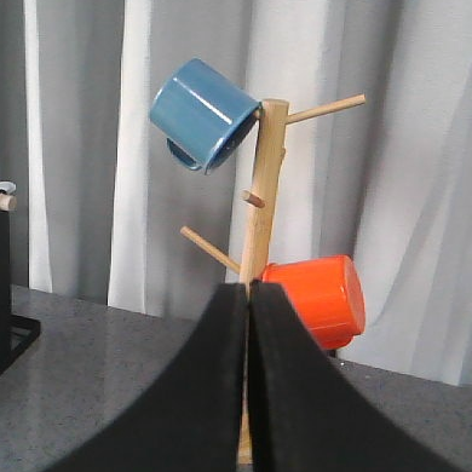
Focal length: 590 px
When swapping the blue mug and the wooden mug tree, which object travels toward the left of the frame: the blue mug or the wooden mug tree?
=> the wooden mug tree
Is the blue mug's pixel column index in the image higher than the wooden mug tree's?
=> no
